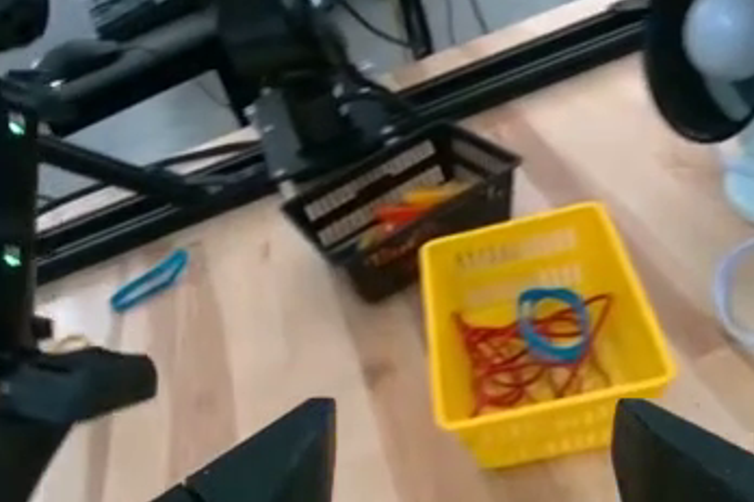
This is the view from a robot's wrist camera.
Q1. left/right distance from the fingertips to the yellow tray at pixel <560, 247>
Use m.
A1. That's 0.085 meters right.

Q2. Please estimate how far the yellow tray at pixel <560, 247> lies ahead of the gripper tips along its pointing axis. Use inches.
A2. Something like 13.1 inches.

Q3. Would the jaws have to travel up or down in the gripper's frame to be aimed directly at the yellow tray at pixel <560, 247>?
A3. Move the gripper down.

